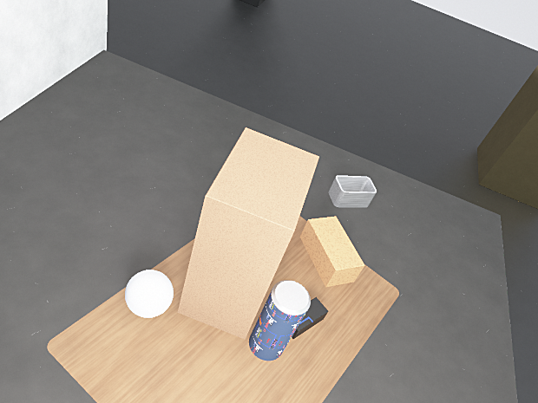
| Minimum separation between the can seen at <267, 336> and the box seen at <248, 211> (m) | 0.005 m |
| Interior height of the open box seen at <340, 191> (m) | 0.039 m |
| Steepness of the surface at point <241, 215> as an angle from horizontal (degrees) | 89° |
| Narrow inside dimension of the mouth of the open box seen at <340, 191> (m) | 0.042 m |
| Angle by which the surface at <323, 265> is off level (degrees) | 90° |
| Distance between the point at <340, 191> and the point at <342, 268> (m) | 0.204 m |
